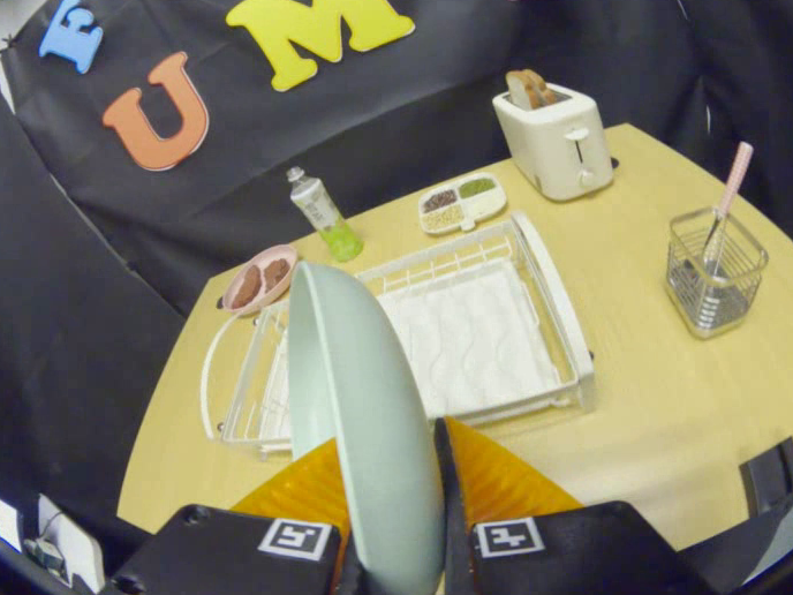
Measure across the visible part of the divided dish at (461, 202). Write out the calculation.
Physical size ≈ 17.4 cm
Opposite edges: (419, 216), (505, 192)
Apparent size = √((505 - 419)² + (216 - 192)²) = 89 px
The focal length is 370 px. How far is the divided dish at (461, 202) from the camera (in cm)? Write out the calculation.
Depth = focal length · physical size / apparent size = 370 · 17.4 / 89 = 72.3 cm
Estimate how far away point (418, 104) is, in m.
0.759
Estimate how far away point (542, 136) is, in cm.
49.4
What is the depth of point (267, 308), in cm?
55.0
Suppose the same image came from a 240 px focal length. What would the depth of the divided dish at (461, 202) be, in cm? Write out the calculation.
Depth = focal length · physical size / apparent size = 240 · 17.4 / 89 = 46.9 cm
